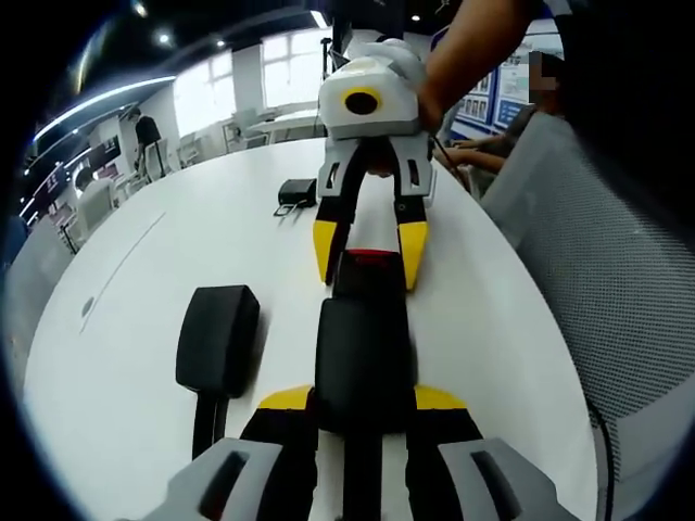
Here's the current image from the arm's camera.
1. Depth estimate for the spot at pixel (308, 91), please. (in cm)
285.5 cm
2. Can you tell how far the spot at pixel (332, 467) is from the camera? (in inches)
3.6 in
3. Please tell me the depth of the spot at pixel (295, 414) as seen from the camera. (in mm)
75 mm
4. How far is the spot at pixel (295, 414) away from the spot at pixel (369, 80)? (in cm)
19.1 cm
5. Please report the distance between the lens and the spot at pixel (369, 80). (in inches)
4.5 in
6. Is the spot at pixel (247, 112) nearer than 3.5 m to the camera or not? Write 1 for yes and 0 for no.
1
